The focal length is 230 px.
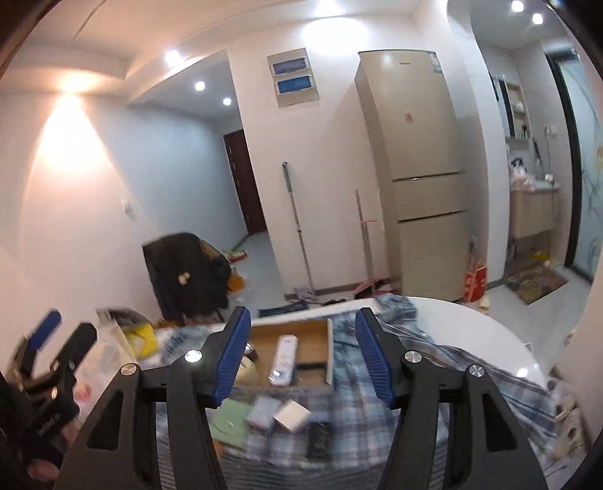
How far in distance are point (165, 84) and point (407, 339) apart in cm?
275.0

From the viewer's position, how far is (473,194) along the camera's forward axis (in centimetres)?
138.8

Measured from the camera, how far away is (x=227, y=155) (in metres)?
4.240

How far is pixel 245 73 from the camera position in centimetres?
146.1

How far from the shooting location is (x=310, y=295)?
200.5cm

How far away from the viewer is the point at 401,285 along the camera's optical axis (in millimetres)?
1492

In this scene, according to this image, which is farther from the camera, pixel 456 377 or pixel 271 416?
pixel 271 416

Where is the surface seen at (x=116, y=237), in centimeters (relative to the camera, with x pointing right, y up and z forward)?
(-163.0, 12.4, 157.7)

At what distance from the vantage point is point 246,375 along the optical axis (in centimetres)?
39.7

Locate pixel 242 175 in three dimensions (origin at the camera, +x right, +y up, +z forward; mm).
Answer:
(-1166, 1522, 4359)

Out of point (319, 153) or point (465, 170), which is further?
point (319, 153)

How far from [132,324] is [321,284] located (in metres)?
1.602

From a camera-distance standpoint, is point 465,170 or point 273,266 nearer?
point 465,170

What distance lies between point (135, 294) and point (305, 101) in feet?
7.207

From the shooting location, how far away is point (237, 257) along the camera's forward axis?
11.424 feet

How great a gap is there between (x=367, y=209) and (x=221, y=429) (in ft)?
5.660

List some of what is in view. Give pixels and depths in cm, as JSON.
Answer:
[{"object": "remote", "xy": [283, 360], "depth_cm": 45.4}, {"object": "box", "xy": [313, 339], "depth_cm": 51.4}, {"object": "round white table", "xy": [471, 332], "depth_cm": 39.2}]

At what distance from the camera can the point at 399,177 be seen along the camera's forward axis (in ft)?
3.951
